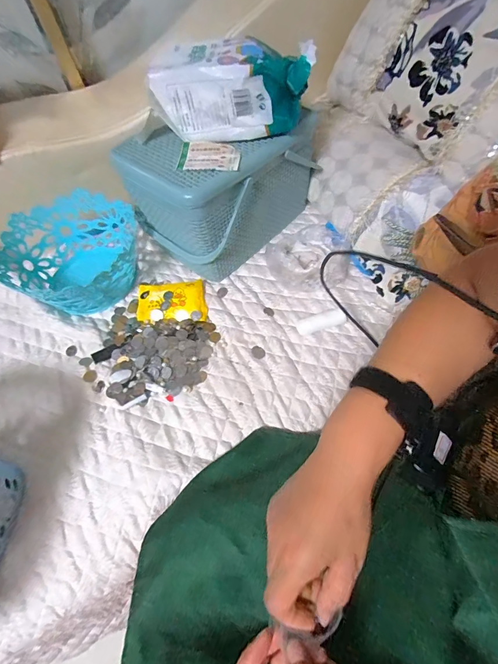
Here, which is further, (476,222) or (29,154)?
(29,154)

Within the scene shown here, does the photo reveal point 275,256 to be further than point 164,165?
Yes

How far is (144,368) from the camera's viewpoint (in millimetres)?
560

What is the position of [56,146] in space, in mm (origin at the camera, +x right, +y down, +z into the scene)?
(-359, -349, 662)

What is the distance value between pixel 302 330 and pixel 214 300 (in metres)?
0.168

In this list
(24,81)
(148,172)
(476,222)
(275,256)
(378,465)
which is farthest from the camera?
(24,81)

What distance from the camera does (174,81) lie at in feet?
1.538

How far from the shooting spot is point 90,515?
18.65 inches

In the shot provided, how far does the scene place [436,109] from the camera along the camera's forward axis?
52.9 cm

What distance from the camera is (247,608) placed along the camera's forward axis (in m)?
0.365

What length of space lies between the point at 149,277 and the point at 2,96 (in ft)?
1.687

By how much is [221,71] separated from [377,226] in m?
0.336

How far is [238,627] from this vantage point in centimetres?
35.9

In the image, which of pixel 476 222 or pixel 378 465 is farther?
pixel 476 222

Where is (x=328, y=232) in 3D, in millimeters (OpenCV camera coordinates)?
(150, -186, 641)

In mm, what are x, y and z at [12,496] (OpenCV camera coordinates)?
(-298, 207, 464)

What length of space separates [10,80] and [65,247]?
393 mm

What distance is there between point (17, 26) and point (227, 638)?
1.049 metres

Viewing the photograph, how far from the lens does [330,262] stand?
59.4 centimetres

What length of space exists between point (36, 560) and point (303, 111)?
2.466 feet

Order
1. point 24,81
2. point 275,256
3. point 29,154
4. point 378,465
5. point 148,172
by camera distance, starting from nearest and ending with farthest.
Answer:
point 378,465, point 148,172, point 275,256, point 29,154, point 24,81

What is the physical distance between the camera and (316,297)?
618 mm

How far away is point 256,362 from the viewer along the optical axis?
561 millimetres
